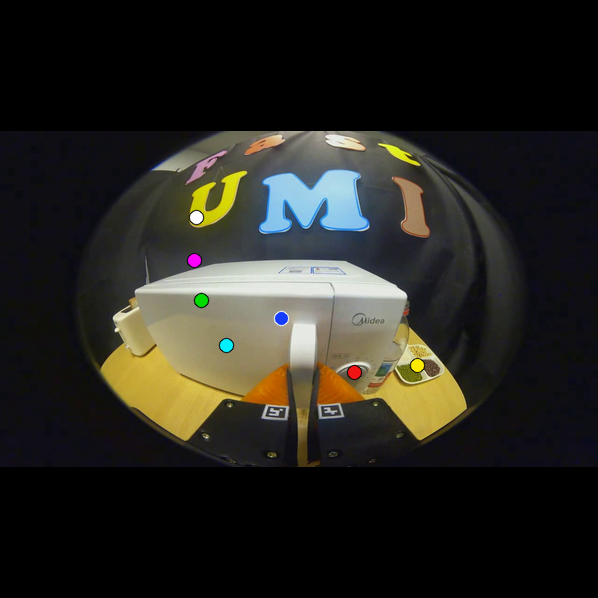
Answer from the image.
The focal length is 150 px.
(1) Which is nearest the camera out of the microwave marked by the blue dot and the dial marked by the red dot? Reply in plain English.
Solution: The closer one is the microwave.
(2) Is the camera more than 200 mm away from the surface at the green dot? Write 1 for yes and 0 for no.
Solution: 0
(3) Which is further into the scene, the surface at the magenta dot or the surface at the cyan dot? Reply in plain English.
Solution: I think the surface at the magenta dot.
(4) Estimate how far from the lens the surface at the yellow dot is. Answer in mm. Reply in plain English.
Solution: Roughly 267 mm.
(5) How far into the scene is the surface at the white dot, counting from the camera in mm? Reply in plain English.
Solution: Approximately 445 mm.
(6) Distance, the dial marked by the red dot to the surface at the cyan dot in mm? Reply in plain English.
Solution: I'd say 145 mm.
